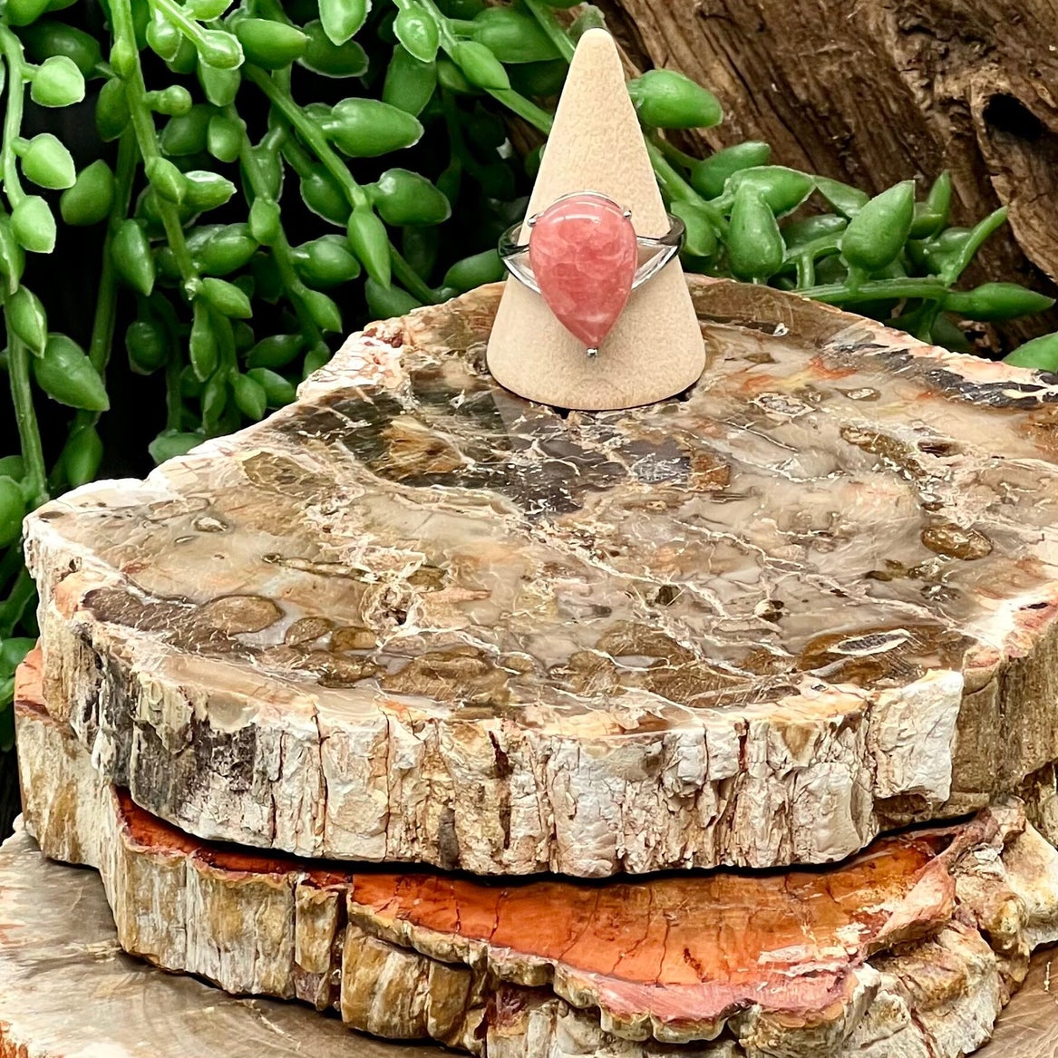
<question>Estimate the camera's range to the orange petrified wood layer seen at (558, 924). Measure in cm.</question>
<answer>Approximately 28.7cm</answer>
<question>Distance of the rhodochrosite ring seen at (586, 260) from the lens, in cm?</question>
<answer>Approximately 33.8cm</answer>
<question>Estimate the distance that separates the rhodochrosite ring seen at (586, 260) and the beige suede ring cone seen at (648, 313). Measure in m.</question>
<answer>Approximately 0.013m</answer>
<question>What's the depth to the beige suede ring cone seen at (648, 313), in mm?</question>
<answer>Approximately 347mm</answer>
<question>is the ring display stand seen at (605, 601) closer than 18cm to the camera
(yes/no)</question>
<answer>No</answer>
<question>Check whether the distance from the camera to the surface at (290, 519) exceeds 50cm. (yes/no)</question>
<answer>No</answer>
